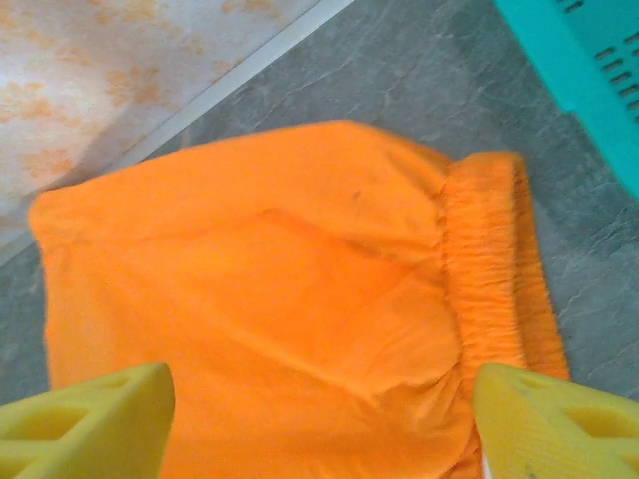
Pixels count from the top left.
1. Report the depth value at the point at (381, 56).
29.5 cm.
2. Roughly how far is the point at (281, 408) from the point at (237, 109) in the actual scene?
25.6 cm.
3. Which is at a greater distance from the camera, the point at (546, 101) or the point at (17, 107)?
The point at (17, 107).
4. So how far away from us is the point at (48, 76) in this picture?
32.1 cm.
5. Please tell me the depth of the point at (281, 408) as seen from the camera.
28.4 cm.
